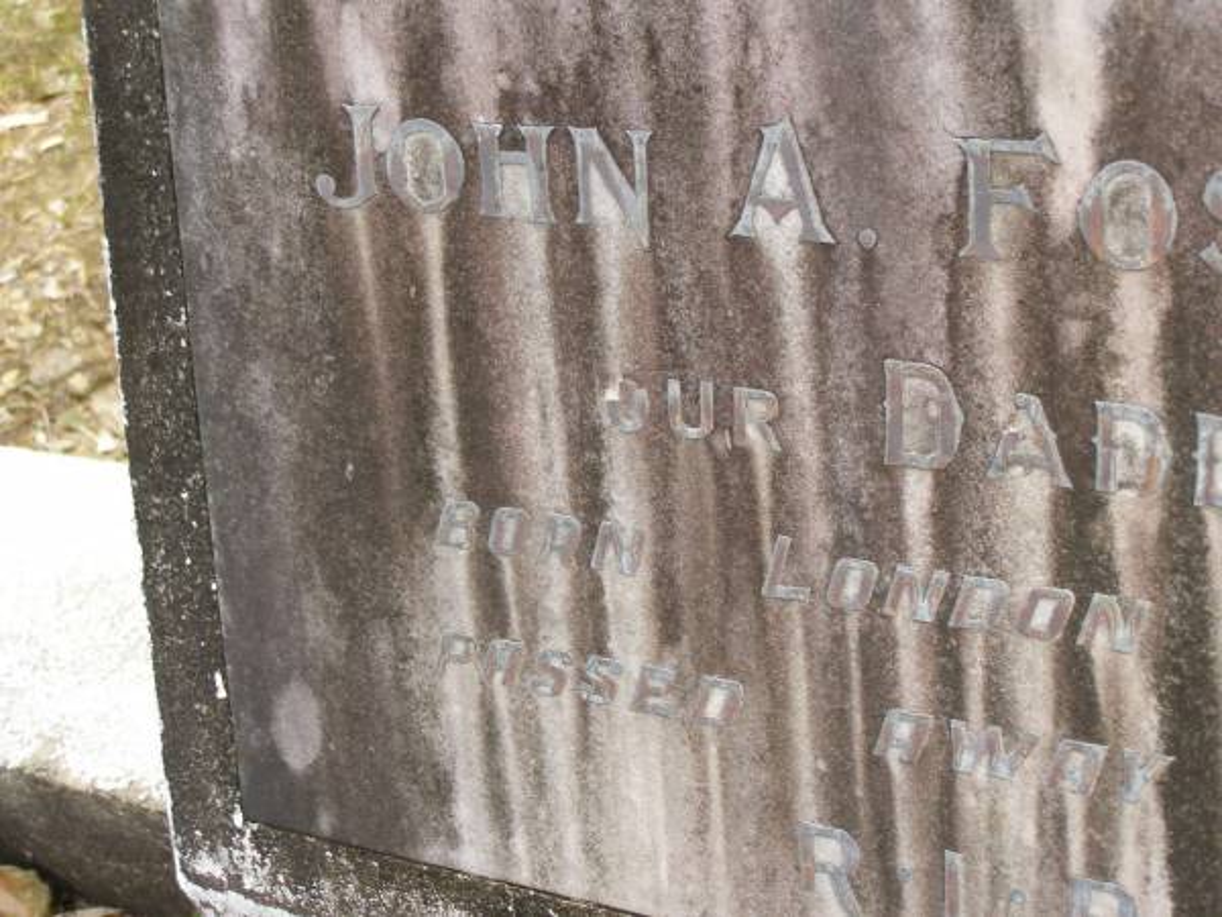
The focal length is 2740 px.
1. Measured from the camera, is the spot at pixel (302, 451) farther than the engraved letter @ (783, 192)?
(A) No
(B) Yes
(B)
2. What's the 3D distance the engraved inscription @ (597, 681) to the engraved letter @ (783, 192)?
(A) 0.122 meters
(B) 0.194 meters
(B)
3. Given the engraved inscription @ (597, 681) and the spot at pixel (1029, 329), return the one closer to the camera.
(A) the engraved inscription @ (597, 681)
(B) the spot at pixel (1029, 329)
(B)
